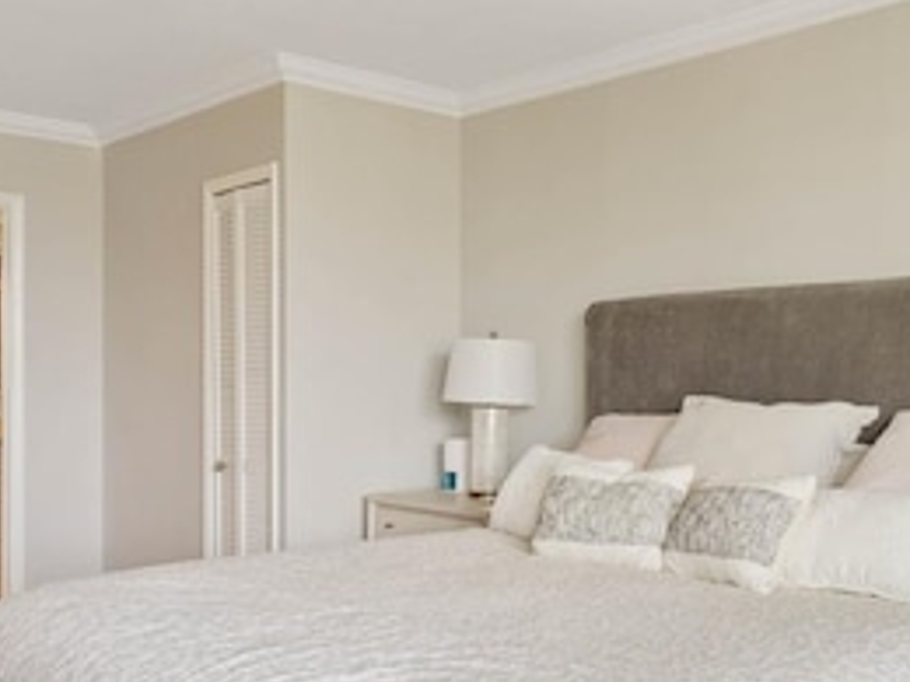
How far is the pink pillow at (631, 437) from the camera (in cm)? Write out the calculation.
Edges: (573, 448), (676, 417)
True span ≈ 34.1 cm
Span in pixels = √((676 - 573)² + (448 - 417)²) = 108 px
Focal length ≈ 1090 px
Depth = focal length · true span / span in pixels = 1090 · 34.1 / 108 = 344.2 cm
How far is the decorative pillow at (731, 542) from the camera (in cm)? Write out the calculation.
Edges: (672, 518), (805, 517)
True span ≈ 31.8 cm
Span in pixels = √((805 - 672)² + (518 - 517)²) = 133 px
Depth = focal length · true span / span in pixels = 1090 · 31.8 / 133 = 260.6 cm
